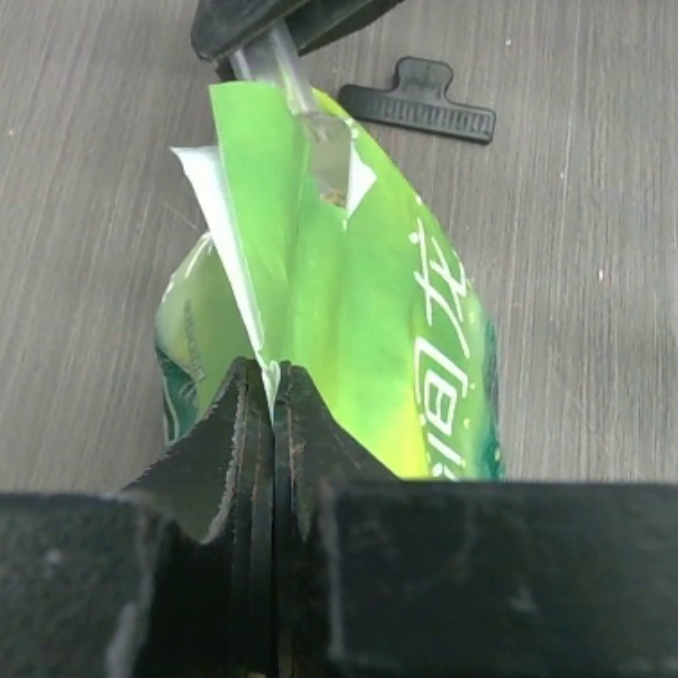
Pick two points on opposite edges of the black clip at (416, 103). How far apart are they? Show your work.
Real size ≈ 4.6 cm
Edges: (412, 129), (425, 60)
Size in the image = √((425 − 412)² + (129 − 60)²) = 70 px
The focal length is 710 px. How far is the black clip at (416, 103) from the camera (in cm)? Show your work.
Distance = focal length × real size / size in the image = 710 × 4.6 / 70 = 46.7 cm
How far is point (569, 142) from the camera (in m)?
0.453
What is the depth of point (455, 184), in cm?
44.5
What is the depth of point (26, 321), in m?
0.421
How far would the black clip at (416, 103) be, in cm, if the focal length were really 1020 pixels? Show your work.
Distance = focal length × real size / size in the image = 1020 × 4.6 / 70 = 67.0 cm
